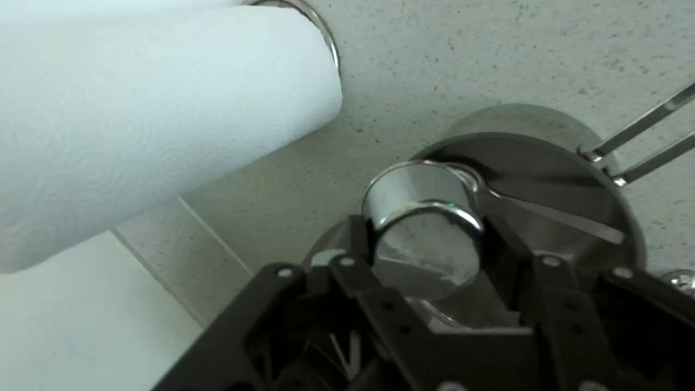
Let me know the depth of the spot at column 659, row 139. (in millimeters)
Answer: around 289 millimeters
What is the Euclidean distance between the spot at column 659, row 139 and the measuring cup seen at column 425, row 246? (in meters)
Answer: around 0.242 meters
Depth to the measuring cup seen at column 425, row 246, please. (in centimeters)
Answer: around 15.8 centimeters
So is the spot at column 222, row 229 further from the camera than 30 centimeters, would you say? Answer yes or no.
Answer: yes
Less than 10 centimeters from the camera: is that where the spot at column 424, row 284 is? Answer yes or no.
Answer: no
